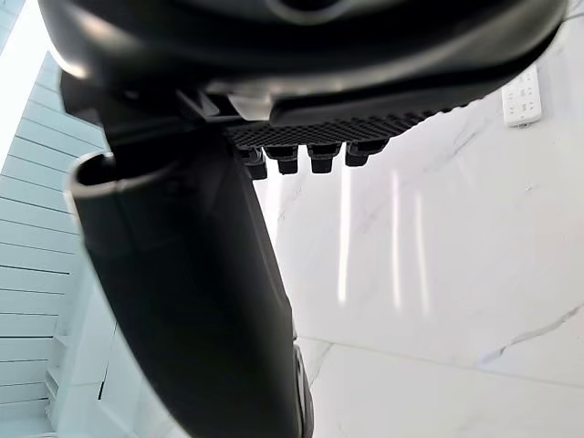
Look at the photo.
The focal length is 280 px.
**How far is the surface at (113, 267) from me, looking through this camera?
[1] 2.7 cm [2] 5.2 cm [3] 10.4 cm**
[2]

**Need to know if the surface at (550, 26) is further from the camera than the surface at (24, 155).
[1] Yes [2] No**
[2]

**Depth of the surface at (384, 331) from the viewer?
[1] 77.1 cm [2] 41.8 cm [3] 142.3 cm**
[1]

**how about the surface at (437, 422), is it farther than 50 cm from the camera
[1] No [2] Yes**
[2]

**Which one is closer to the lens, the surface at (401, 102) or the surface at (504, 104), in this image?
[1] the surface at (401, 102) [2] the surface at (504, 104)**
[1]

